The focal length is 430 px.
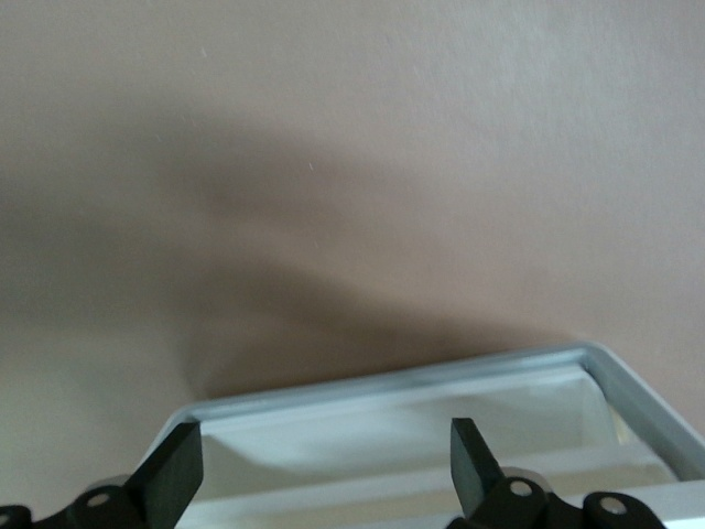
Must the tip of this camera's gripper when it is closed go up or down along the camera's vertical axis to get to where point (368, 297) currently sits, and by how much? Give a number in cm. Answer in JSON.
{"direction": "up", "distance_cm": 4.5}

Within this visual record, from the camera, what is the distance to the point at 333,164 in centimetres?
23.4

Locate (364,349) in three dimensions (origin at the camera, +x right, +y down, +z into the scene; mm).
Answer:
(5, 52, 274)

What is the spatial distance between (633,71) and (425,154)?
4.31 inches

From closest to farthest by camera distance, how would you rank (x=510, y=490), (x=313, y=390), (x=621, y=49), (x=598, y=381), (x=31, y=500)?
1. (x=510, y=490)
2. (x=621, y=49)
3. (x=598, y=381)
4. (x=313, y=390)
5. (x=31, y=500)

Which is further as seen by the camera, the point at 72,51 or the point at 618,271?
the point at 618,271

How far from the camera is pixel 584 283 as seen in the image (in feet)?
0.83

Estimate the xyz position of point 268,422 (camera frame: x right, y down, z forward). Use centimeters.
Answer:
(-5.5, 9.6, 26.6)

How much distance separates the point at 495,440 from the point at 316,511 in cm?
12.2

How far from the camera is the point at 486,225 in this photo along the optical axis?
0.24 metres

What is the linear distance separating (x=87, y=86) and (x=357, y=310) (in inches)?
7.56

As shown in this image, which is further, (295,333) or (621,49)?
(295,333)

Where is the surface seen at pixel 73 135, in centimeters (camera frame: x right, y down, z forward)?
(-15.6, -7.4, 23.3)

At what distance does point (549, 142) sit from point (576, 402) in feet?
0.50

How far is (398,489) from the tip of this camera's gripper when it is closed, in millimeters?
70

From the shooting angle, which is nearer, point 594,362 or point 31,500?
point 594,362

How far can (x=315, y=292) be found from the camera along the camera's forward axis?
0.26 meters

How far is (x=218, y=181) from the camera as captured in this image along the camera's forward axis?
9.42 inches

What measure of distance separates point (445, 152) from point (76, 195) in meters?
0.21

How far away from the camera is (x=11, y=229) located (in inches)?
10.01

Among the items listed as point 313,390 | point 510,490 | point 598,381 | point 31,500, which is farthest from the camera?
point 31,500

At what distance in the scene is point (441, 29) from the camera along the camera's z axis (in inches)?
8.19

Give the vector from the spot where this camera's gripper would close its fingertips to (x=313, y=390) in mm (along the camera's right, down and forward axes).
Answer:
(-17, 16, 112)

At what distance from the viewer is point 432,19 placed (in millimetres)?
207

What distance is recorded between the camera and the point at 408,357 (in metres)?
0.28

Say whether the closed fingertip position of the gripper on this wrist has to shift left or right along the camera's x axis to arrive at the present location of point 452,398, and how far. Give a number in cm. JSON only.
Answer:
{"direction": "right", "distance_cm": 6.8}

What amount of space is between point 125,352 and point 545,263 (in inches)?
10.77
